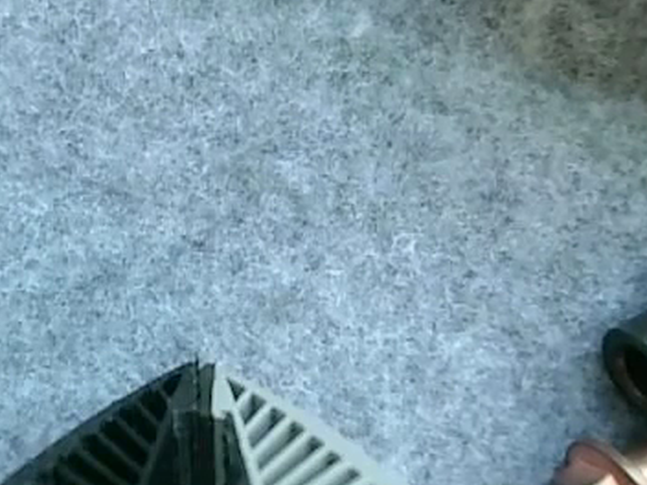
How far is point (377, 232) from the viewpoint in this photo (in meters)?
0.140

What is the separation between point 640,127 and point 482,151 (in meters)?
0.029

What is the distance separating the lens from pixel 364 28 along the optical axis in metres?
0.142

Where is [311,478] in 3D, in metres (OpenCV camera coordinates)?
(-0.001, 0.028, 0.098)

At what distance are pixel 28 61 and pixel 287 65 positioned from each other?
42 millimetres

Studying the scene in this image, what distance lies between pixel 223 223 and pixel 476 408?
5.3 centimetres

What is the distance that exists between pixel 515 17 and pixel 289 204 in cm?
5.1

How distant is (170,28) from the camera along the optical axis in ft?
0.443

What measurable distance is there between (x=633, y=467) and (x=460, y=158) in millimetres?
55

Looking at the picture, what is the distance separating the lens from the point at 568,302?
146 mm

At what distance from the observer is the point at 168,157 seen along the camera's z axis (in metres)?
0.134

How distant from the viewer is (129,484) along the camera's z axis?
10.1cm

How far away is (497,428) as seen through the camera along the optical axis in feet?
0.466

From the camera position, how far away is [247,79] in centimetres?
13.7

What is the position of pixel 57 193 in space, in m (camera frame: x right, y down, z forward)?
(-0.042, -0.008, 0.129)

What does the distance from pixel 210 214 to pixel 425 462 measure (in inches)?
2.14

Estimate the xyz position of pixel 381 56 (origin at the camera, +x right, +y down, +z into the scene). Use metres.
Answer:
(0.010, -0.031, 0.142)

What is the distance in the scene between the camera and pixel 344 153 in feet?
0.459
